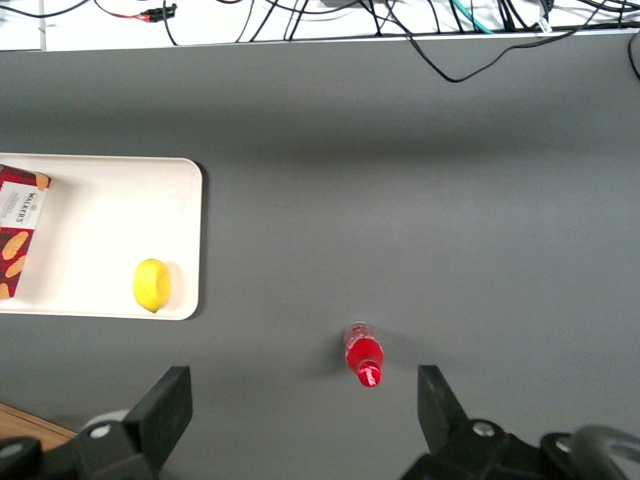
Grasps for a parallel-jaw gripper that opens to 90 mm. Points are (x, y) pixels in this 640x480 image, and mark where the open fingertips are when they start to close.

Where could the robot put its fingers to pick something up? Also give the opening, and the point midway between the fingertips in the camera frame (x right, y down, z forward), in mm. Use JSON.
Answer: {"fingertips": [[345, 346], [394, 381]], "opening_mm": 75, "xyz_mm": [57, 155, 485]}

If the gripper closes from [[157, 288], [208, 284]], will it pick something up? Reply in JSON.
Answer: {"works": false, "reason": "finger_hits_object"}

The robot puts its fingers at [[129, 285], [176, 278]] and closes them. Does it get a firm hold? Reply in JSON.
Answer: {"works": true}

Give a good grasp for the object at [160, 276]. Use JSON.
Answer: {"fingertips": [[128, 286], [178, 279]]}

